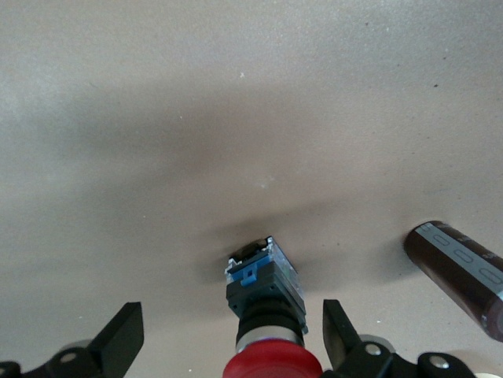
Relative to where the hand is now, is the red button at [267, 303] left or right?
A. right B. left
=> A.
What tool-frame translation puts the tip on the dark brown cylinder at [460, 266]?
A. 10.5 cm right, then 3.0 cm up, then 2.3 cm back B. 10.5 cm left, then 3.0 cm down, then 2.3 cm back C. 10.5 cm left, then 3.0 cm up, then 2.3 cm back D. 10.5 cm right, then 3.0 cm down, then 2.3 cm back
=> A.
